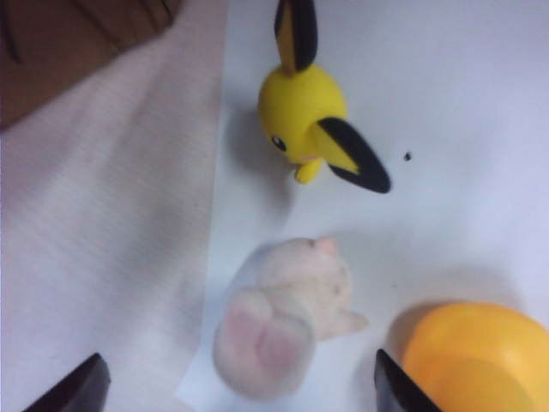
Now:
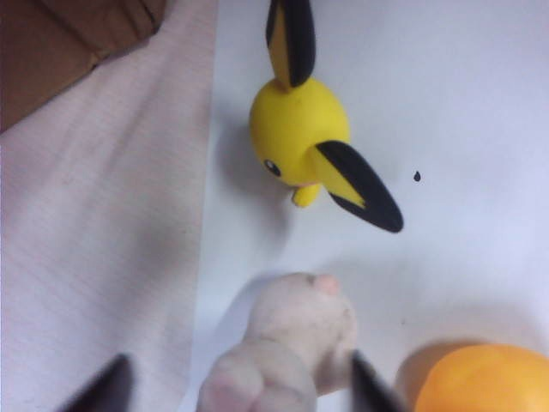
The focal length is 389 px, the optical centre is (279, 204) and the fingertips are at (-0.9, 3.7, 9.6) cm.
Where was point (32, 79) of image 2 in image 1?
[58, 66]
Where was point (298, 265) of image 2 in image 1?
[300, 233]
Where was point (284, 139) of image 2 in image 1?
[289, 117]
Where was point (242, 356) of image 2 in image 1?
[255, 291]
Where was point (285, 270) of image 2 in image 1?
[288, 238]
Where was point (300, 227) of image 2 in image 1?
[302, 201]
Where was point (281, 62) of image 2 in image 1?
[288, 49]
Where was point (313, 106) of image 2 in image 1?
[315, 88]
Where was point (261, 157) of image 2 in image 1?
[268, 134]
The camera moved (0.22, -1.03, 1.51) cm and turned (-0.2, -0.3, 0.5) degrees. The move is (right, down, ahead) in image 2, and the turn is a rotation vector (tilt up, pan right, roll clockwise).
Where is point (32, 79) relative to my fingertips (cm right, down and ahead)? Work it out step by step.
Same point in image 1: (58, 66)
Lens distortion: small
With the camera's turn undone = (58, 66) rotated by (0.2, 0.3, -0.5) degrees = (59, 67)
Disparity in x = 59 - 32 = 27 px
Pixels from centre = 59 - 279 = -220 px
Depth = (focal length * move right - pixels from centre * move ahead) / disparity = (389 * 0.22 - (-220) * 1.51) / 27 = (85.58 - (-332.2)) / 27 = 417.78 / 27 = 15.5 cm
Right of the camera = (x - centre x) * depth / focal length = (32 - 279) * 15.5 / 389 = -9.8 cm
Down from the camera = (y - centre y) * depth / focal length = (79 - 204) * 15.5 / 389 = -5.0 cm
Offset = (right, down, depth) - fingertips = (-9.8, -5.0, 15.5) - (-0.9, 3.7, 9.6) = (-8.9, -8.7, 5.9) cm
Is that point where the fingertips would close? no
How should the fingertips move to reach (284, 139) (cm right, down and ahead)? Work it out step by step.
Same point in image 1: (289, 117)
Lens distortion: small
With the camera's turn undone = (289, 117) rotated by (0.2, 0.3, -0.5) degrees = (290, 115)
Disparity in y = 115 - 139 = -24 px
Pixels from centre = 115 - 204 = -89 px
Depth = (focal length * move down - pixels from centre * move ahead) / disparity = (389 * (-1.03) - (-89) * 1.51) / (-24) = (-400.67 - (-134.39)) / (-24) = -266.28 / (-24) = 11.1 cm
Right of the camera = (x - centre x) * depth / focal length = (284 - 279) * 11.1 / 389 = 0.1 cm
Down from the camera = (y - centre y) * depth / focal length = (139 - 204) * 11.1 / 389 = -1.9 cm
Offset = (right, down, depth) - fingertips = (0.1, -1.9, 11.1) - (-0.9, 3.7, 9.6) = (1.0, -5.6, 1.5) cm
Is that point where the fingertips would close? no
